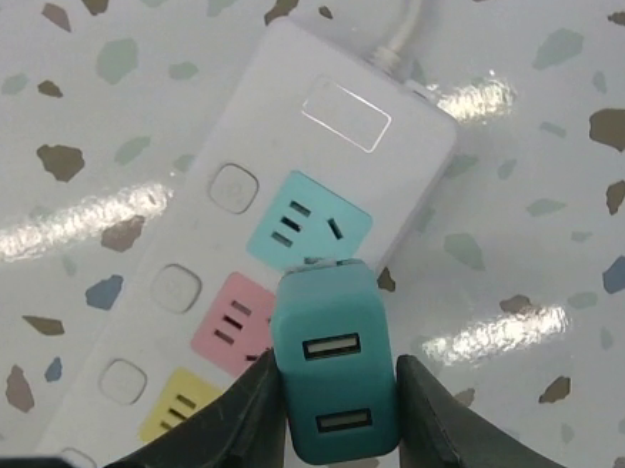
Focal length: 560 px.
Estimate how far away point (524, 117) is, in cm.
21.9
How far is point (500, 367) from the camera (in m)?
0.233
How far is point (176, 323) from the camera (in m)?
0.205
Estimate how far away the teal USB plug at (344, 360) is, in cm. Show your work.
Actual span ≈ 2.5 cm
Endpoints: (280, 370), (390, 353)
Span in pixels = √((390 - 280)² + (370 - 353)²) = 111 px
Depth = focal length × actual span / span in pixels = 560 × 2.5 / 111 = 12.6 cm
